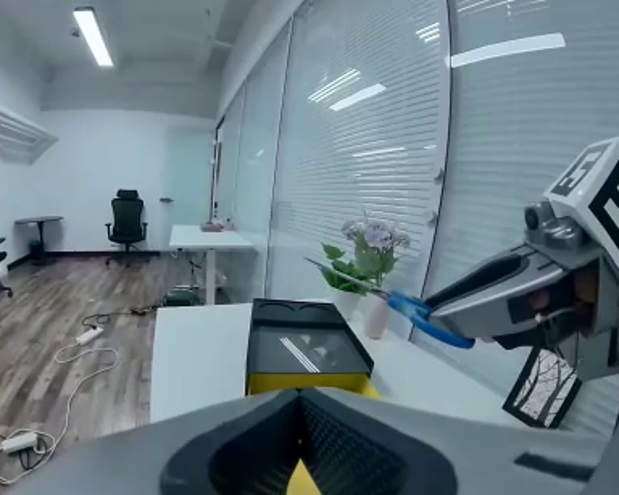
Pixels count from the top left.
Depth-wise, pixel (x=419, y=81) or pixel (x=162, y=110): which comes first?

pixel (x=419, y=81)

distance pixel (x=463, y=203) and pixel (x=228, y=355)
Give it in m.

0.61

Depth reading at pixel (x=160, y=262), in m?

3.44

Report the depth value at pixel (x=228, y=355). Give it in m.

0.44

From the camera, how far is pixel (x=426, y=373), in m?

0.47

What's nearer the camera in this picture, pixel (x=463, y=203) or pixel (x=369, y=144)?

pixel (x=463, y=203)

distance pixel (x=419, y=81) and pixel (x=426, y=373)
Give it in m.

0.75

